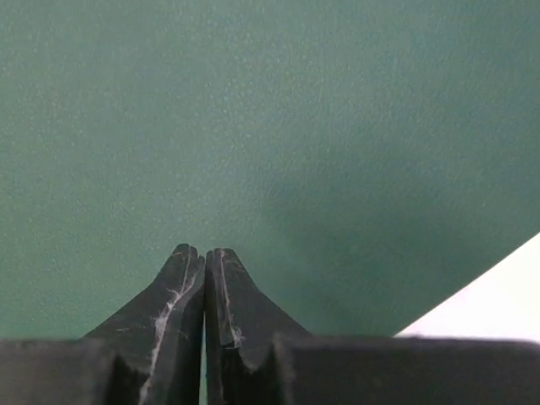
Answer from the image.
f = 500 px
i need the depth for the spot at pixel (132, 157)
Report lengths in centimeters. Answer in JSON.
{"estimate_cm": 20.7}
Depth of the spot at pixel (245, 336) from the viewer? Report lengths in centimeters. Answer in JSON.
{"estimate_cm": 7.9}
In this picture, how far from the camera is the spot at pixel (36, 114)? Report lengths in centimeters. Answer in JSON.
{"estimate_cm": 20.8}
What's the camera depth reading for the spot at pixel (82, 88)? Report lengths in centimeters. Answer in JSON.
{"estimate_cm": 20.5}
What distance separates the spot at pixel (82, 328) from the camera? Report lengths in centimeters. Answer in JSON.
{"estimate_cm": 21.9}
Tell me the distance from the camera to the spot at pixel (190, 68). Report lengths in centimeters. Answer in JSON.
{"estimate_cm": 20.1}
